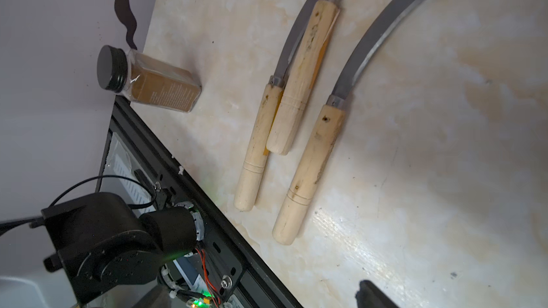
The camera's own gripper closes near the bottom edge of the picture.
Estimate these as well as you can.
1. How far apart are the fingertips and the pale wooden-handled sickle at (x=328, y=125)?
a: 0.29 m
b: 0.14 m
b
